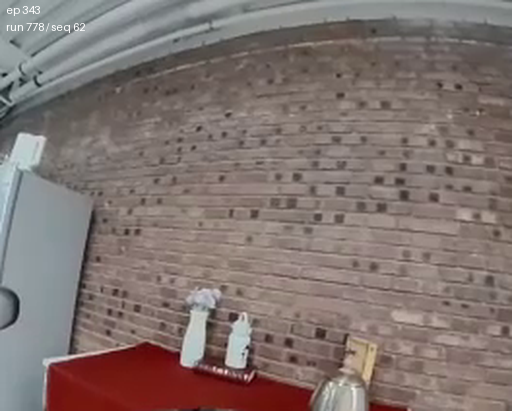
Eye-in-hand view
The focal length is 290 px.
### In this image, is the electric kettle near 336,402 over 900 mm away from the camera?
Nope.

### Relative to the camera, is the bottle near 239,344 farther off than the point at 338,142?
Nope.

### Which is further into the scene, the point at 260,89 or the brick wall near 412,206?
The point at 260,89.

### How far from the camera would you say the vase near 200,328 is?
1093 mm.

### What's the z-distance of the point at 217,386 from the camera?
871 mm.

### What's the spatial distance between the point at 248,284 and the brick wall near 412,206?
725 mm.

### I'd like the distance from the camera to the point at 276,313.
1149 mm.

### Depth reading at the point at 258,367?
1093 mm.

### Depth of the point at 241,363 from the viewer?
1007 mm.

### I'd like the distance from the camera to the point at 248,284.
1217 mm.

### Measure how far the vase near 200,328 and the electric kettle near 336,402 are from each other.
693 mm.

